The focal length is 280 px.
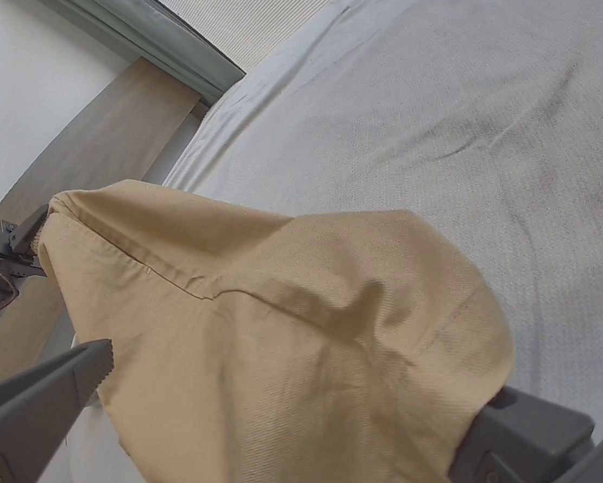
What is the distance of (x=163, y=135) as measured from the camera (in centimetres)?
109.1

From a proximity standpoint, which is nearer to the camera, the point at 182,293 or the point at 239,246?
the point at 182,293

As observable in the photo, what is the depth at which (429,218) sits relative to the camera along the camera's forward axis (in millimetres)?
177

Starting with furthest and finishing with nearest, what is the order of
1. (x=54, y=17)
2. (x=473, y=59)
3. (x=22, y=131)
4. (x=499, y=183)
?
(x=54, y=17) > (x=22, y=131) > (x=473, y=59) > (x=499, y=183)

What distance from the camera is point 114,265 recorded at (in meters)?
0.200

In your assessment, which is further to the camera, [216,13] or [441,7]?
[216,13]

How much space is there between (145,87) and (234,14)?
54.4 cm

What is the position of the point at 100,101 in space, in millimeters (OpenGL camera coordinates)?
(-848, 590, -910)

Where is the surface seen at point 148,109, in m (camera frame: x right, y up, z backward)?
(-0.683, 0.593, -1.060)

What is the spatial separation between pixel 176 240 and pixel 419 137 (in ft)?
0.709

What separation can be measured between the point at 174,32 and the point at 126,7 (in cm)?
25.8

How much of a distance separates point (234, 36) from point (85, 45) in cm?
78.8

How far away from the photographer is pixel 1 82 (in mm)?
627

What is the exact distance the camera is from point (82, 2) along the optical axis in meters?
0.759

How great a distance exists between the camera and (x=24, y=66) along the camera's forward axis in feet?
2.297

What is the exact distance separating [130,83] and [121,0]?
1.291 feet

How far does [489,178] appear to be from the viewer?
15.6 cm

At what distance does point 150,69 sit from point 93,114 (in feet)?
1.356

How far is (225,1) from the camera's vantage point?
0.930 metres

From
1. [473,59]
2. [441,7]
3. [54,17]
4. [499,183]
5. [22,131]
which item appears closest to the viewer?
[499,183]

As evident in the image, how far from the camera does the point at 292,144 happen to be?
0.378 m

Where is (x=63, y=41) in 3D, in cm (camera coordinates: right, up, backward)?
(-112.8, 96.4, -83.7)

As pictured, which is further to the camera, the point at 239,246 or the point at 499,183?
the point at 239,246
